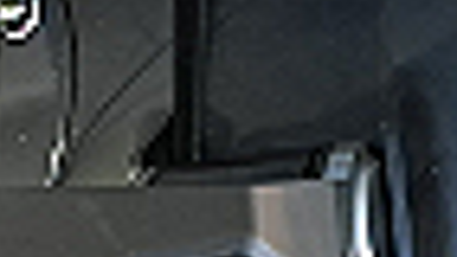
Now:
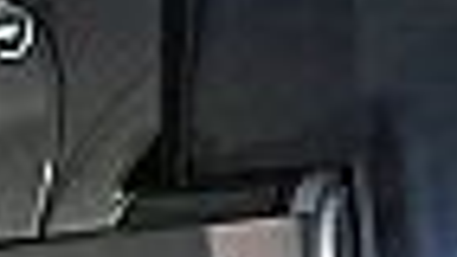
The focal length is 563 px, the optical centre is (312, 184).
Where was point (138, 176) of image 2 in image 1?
[151, 157]
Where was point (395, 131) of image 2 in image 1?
[423, 103]
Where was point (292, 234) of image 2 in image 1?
[330, 200]
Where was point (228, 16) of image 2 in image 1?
out of view
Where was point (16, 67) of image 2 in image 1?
[22, 47]
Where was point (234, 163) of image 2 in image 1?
[252, 142]
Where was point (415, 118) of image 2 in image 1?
[443, 89]
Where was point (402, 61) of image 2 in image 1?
[428, 30]
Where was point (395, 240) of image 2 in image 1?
[425, 214]
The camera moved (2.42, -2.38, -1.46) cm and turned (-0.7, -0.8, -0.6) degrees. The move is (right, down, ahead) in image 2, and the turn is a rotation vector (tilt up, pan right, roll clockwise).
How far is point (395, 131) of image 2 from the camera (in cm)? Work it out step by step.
In image 1: (423, 103)
Lens distortion: small
Corrected for the turn = (423, 103) rotated by (0.7, 0.8, 0.6) degrees = (432, 97)
Disparity in x = 432 - 395 = 37 px
Pixels from centre = 432 - 312 = 120 px
Depth = (focal length * move right - pixels from centre * move ahead) / disparity = (563 * 2.42 - 120 * (-1.46)) / 37 = (1362.46 - (-175.2)) / 37 = 1537.66 / 37 = 41.6 cm
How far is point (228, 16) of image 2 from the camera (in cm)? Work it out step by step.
In image 1: out of view, so can't triangulate
Depth by eye ~ 52.9 cm
